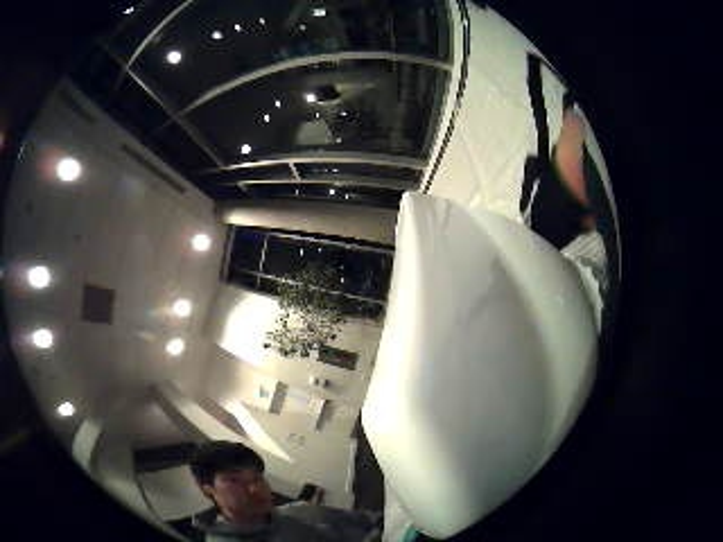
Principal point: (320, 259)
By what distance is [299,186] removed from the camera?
3181 millimetres

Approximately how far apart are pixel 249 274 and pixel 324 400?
3115 mm

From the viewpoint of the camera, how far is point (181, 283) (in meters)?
2.88

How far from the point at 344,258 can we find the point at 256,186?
235.6 centimetres

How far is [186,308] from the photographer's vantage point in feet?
9.88

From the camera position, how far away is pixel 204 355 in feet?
11.35

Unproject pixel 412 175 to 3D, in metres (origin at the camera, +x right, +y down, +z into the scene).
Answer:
(1.306, -1.200, 2.164)

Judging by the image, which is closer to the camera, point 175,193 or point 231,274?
point 175,193

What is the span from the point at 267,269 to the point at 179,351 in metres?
2.77

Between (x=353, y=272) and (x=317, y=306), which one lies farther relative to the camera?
(x=353, y=272)

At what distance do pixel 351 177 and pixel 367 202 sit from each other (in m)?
0.84

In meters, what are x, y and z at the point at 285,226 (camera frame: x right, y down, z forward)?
(-0.604, -0.557, 2.981)

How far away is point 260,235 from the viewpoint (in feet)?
13.29

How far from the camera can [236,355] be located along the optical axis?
10.814ft

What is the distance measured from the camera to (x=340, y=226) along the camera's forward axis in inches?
106.34

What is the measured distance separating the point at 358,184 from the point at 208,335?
440.3cm

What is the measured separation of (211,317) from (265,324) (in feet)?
4.95

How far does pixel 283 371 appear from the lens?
2.90 metres

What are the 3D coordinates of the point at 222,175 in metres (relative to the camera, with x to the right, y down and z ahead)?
(-1.930, -1.657, 2.946)

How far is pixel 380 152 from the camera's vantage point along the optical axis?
1.93 m
